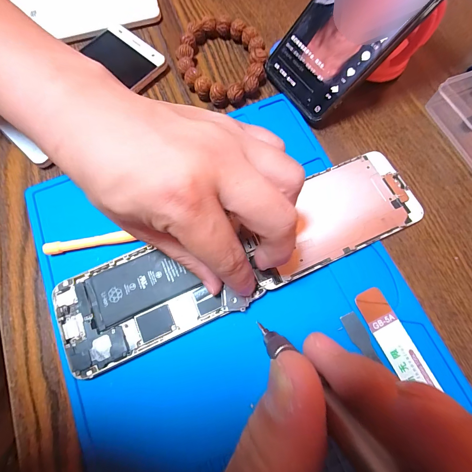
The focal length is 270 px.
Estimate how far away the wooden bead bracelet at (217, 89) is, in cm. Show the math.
Edge pixels: (176, 57), (267, 57)
Physical size parallel to the image plane: about 8.1 cm
Size in pixels = 267 - 176 = 91 px
Distance from the camera = focal length * physical size / size in pixels = 270 * 8.1 / 91 = 24.0 cm
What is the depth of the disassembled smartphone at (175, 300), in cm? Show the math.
Edge pixels: (61, 336), (405, 182)
Physical size parallel to the image plane: about 26.2 cm
Size in pixels = sqrt((405 - 61)^2 + (336 - 182)^2) = 377 px
Distance from the camera = focal length * physical size / size in pixels = 270 * 26.2 / 377 = 18.8 cm
